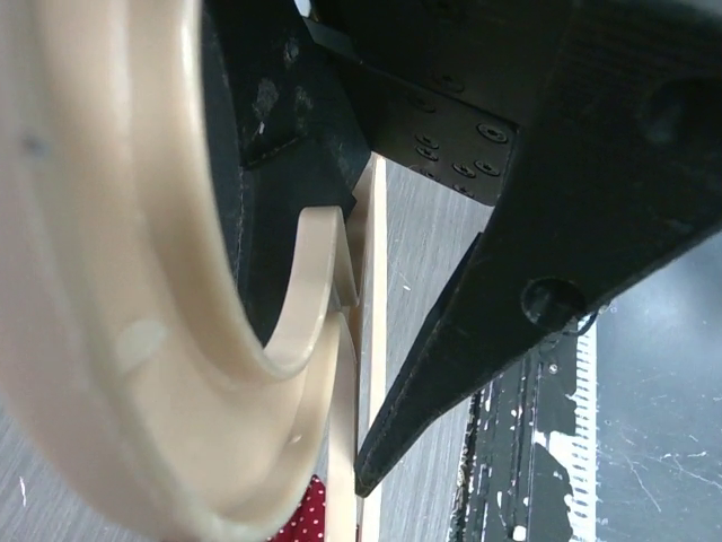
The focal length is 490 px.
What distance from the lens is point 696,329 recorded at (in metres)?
0.553

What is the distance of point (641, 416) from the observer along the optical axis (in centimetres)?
52.7

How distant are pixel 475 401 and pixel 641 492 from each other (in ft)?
0.675

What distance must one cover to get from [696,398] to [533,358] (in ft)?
0.649

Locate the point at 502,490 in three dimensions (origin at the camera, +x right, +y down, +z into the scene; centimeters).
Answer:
(14.1, 22.0, 49.0)

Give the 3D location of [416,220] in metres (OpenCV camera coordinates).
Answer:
(0.057, -0.052, 0.507)

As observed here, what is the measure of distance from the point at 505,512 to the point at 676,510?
193 millimetres

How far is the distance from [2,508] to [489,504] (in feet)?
1.477

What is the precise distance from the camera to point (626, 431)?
52.2 centimetres

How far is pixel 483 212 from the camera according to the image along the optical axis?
1.707 ft

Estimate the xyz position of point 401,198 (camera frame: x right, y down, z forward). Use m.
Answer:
(0.041, -0.075, 0.508)

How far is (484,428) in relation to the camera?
1.623 feet

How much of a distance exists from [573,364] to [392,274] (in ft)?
0.709

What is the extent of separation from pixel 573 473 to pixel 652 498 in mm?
94

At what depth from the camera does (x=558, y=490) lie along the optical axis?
50.2 centimetres

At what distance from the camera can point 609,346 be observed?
531mm

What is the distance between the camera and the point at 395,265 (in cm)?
49.9

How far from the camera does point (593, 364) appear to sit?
0.525 meters
